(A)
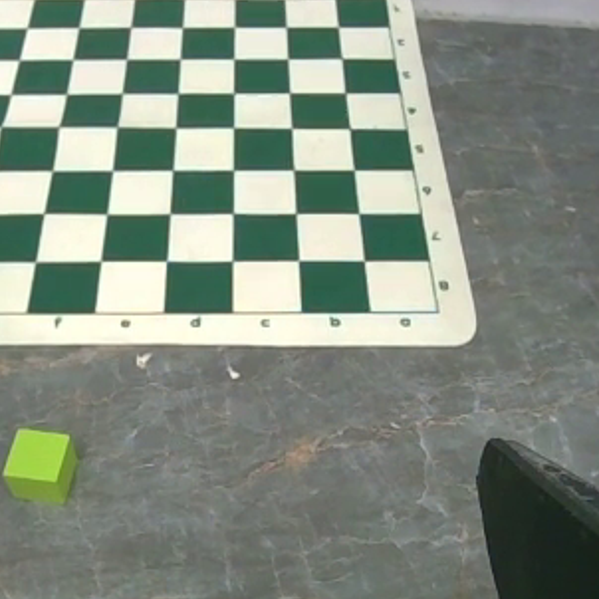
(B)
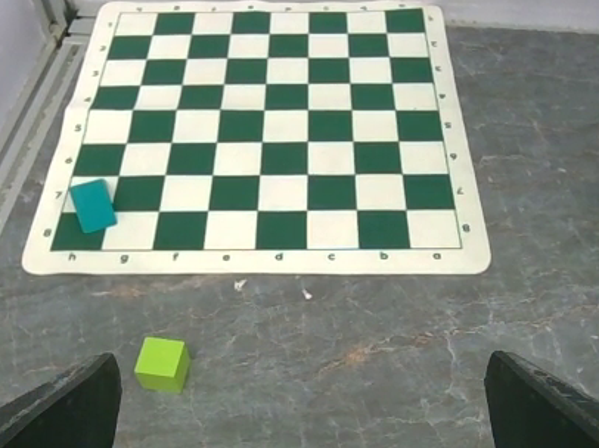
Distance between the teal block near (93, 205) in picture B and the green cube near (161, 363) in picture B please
14.8 cm

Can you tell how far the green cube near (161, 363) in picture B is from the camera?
38.3 cm

